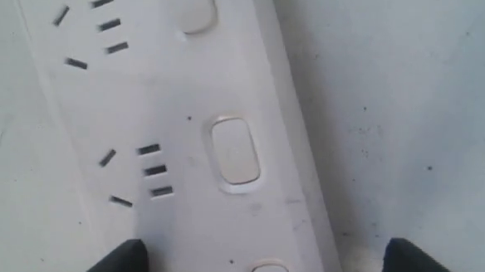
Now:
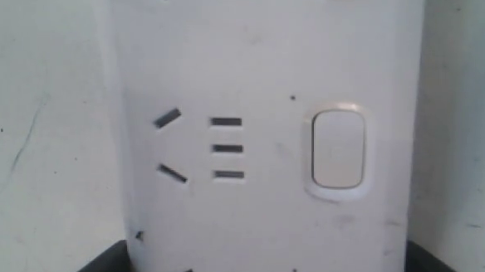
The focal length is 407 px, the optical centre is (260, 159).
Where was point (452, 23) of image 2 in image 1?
[320, 71]
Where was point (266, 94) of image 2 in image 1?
[168, 114]
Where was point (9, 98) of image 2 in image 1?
[16, 118]
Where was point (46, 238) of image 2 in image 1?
[35, 229]
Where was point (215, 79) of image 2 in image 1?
[136, 103]
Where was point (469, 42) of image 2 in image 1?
[332, 85]
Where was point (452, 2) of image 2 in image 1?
[319, 56]
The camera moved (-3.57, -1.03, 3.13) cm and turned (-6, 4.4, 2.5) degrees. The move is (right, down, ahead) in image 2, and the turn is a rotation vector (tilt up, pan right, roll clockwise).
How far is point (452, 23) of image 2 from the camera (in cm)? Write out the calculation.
Same point in image 1: (320, 71)
Lens distortion: small
Without the rotation = (320, 71) rotated by (6, -4.4, -2.5) degrees = (285, 24)
Parallax in x = 285 - 452 = -167 px
Pixels from centre = 285 - 260 = 25 px
Depth = (focal length * move right - pixels from centre * move ahead) / parallax = (407 * (-3.57) - 25 * 3.13) / (-167) = (-1452.99 - 78.25) / (-167) = -1531.24 / (-167) = 9.2 cm
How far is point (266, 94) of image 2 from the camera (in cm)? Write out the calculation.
Same point in image 1: (168, 114)
Lens distortion: small
Without the rotation = (168, 114) rotated by (6, -4.4, -2.5) degrees = (130, 74)
Parallax in x = 130 - 266 = -136 px
Pixels from centre = 130 - 260 = -130 px
Depth = (focal length * move right - pixels from centre * move ahead) / parallax = (407 * (-3.57) - (-130) * 3.13) / (-136) = (-1452.99 - (-406.9)) / (-136) = -1046.09 / (-136) = 7.7 cm
